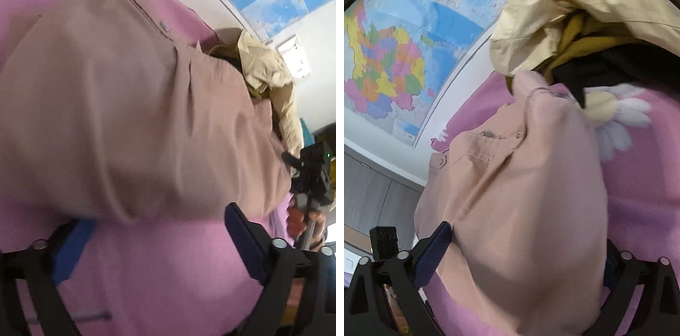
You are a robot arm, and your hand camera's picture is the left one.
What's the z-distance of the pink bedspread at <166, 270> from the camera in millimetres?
Roughly 130mm
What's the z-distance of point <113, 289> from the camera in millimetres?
Roughly 102mm
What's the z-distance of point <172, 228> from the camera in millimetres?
Roughly 146mm
